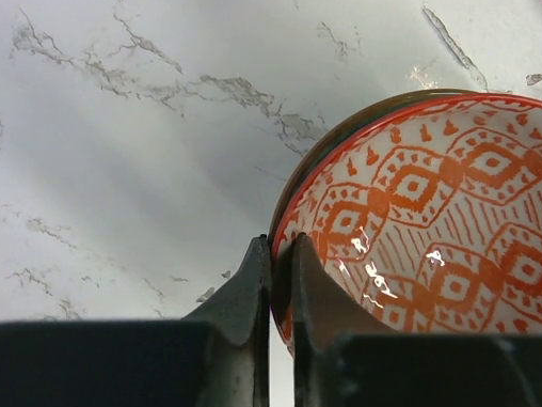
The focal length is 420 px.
(1) In this picture, how far from the camera is the spot at pixel (442, 257), in mm? Return JSON.
Solution: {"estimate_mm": 177}
(2) closest to cam between the spot at pixel (475, 155) and the spot at pixel (315, 52)? Return JSON.
Solution: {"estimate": "spot at pixel (475, 155)"}
(3) Camera-wise, the spot at pixel (171, 31) or the spot at pixel (533, 140), which is closer? Return JSON.
Solution: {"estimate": "spot at pixel (533, 140)"}
(4) Tell me how far into the scene the spot at pixel (58, 9) sits, measured from the camera. (in mm) Return JSON.
Solution: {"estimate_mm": 186}
(5) I want to know how far the spot at pixel (515, 389) is from the camera. (in mm) Return JSON.
Solution: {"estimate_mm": 31}
